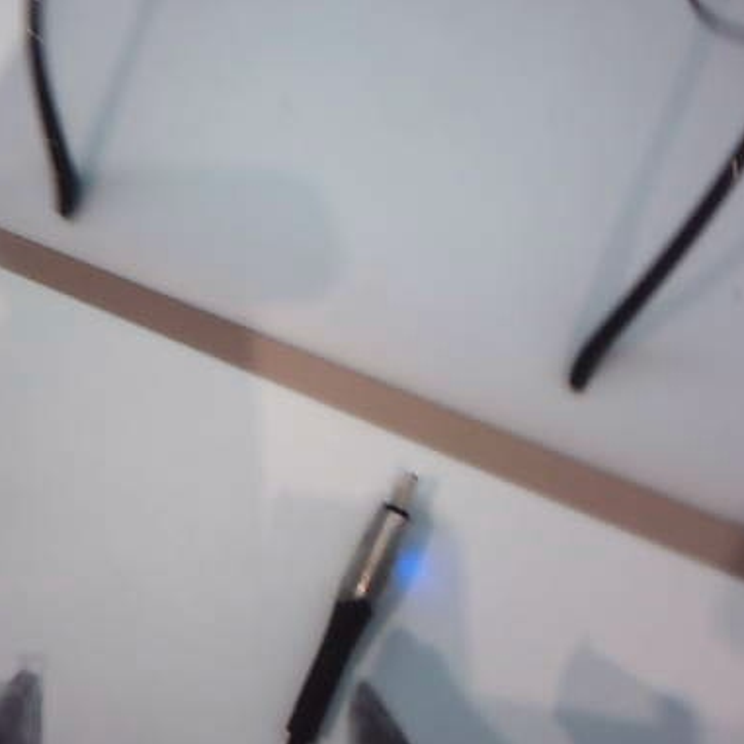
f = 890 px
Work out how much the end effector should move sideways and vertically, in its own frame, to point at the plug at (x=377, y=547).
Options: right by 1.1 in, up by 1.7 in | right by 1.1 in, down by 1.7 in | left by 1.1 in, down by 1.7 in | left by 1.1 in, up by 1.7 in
right by 1.1 in, down by 1.7 in
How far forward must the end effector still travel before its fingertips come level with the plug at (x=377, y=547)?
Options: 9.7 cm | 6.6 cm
6.6 cm
